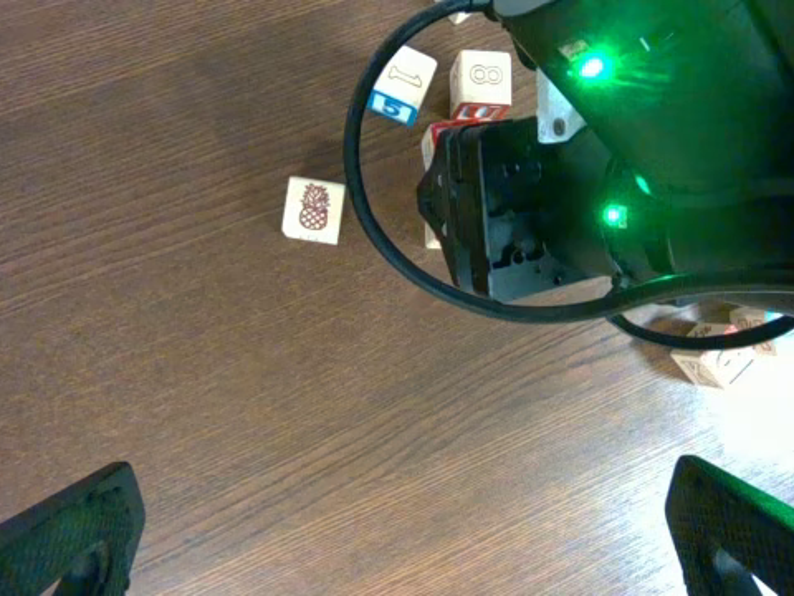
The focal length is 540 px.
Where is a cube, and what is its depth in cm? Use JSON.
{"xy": [401, 88], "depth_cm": 29.9}
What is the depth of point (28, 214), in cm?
30.0
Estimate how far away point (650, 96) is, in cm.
10.3
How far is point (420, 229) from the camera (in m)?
0.329
